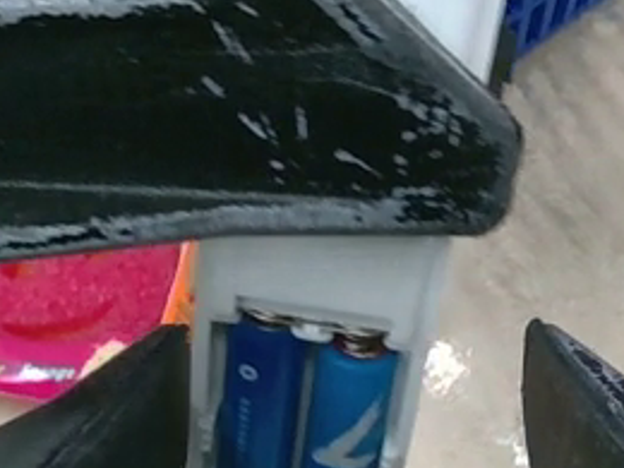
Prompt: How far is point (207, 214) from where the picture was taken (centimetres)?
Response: Approximately 9.5 cm.

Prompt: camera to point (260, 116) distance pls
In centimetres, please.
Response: Approximately 9.1 cm.

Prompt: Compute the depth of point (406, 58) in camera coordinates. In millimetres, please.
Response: Approximately 88 mm.

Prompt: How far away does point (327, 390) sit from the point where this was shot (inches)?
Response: Approximately 4.6 in.

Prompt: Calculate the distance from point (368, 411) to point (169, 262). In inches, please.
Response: Approximately 11.3 in.

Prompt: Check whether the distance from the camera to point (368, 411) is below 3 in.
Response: No.

